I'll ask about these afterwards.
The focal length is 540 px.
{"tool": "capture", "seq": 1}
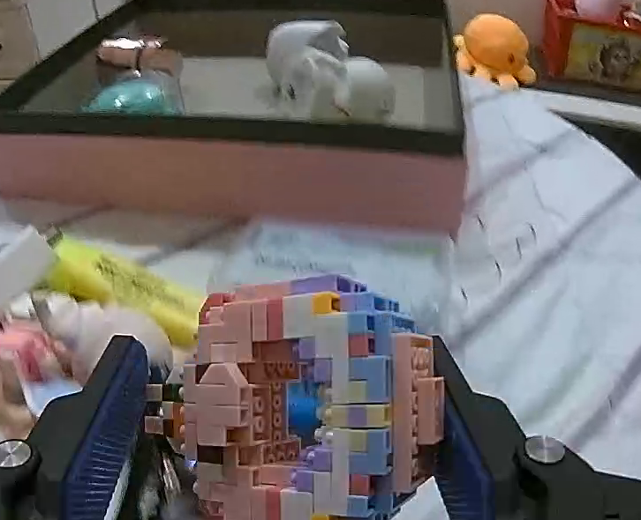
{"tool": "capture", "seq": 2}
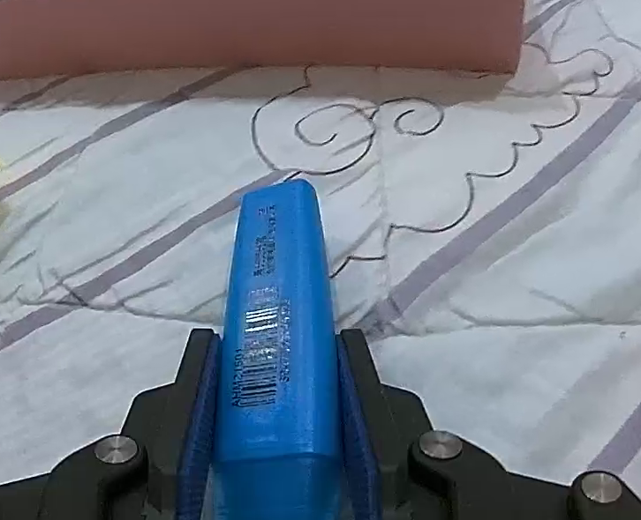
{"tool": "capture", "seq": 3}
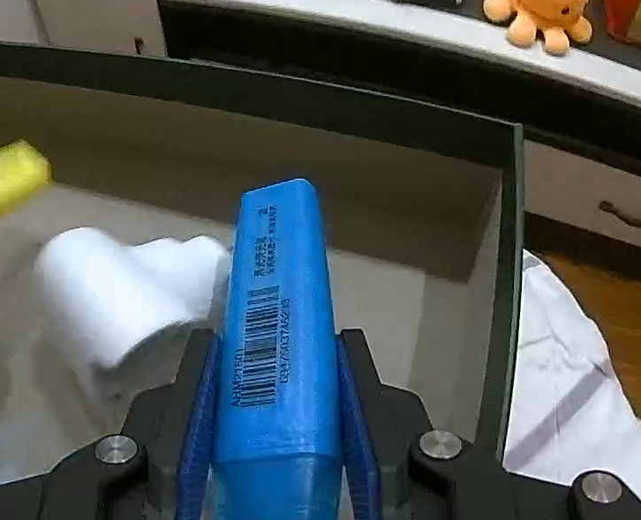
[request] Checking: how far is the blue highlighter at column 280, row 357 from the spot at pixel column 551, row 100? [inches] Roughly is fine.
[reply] 32 inches.
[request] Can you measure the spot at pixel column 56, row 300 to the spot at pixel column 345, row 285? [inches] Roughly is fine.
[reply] 4 inches.
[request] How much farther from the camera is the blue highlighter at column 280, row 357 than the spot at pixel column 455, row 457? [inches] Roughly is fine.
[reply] 1 inch.
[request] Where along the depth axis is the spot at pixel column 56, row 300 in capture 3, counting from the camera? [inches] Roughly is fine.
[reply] 5 inches.
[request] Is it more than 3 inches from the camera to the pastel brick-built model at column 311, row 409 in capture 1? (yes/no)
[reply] Yes.
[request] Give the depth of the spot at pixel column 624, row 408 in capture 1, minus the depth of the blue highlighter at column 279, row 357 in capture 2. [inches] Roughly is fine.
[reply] 3 inches.
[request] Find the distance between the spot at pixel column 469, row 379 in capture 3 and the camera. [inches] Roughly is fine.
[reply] 6 inches.
